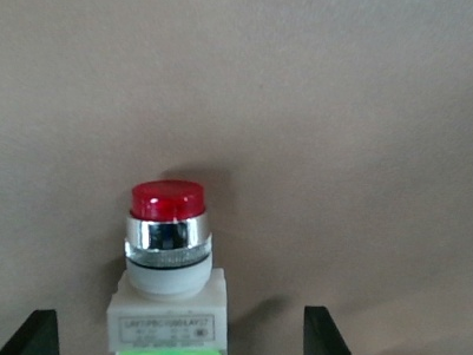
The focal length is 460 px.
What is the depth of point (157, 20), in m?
0.150
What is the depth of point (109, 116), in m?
0.154
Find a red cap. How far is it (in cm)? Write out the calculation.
Position in the image: (169, 199)
Endpoints: (132, 201), (203, 201)
Size in pixels = 203 - 132 = 71 px
Actual size ≈ 2.1 cm
Distance from the camera = focal length · actual size / size in pixels = 460 · 2.1 / 71 = 13.6 cm
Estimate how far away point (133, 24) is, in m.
0.150
